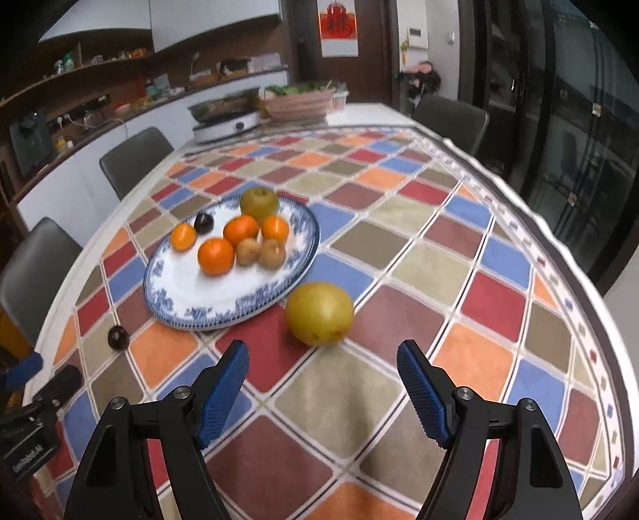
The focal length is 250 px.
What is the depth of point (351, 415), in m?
0.148
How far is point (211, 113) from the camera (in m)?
0.600
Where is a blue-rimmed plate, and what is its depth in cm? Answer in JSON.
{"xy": [185, 299], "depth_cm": 22.0}
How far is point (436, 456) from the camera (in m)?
0.119
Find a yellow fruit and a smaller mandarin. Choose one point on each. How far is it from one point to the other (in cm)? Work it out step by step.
Yellow fruit: pixel (318, 313), depth ≈ 15.9 cm
Smaller mandarin: pixel (276, 228), depth ≈ 25.1 cm
Gap across the image ≈ 8.7 cm
Depth gap = 25.1 - 15.9 = 9.2 cm
Total distance = √(gap across the image² + depth gap²) = √(8.7² + 9.2²) = 12.7 cm
